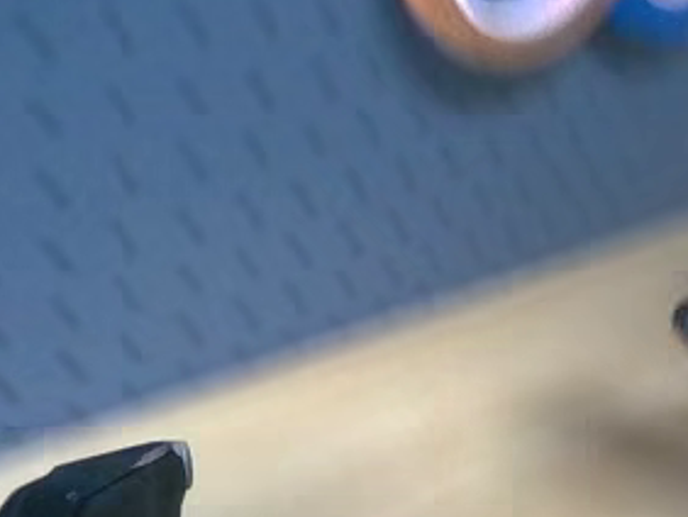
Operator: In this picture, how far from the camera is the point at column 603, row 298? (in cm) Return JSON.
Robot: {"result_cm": 46.9}
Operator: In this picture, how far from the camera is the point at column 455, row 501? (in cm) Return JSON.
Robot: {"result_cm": 36.1}
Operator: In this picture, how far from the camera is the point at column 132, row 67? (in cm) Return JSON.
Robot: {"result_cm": 32.7}
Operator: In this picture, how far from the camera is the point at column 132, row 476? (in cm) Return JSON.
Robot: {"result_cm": 9.1}
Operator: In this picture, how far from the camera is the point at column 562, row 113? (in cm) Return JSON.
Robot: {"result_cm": 46.2}
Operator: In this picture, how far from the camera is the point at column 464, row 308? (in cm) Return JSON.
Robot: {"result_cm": 45.1}
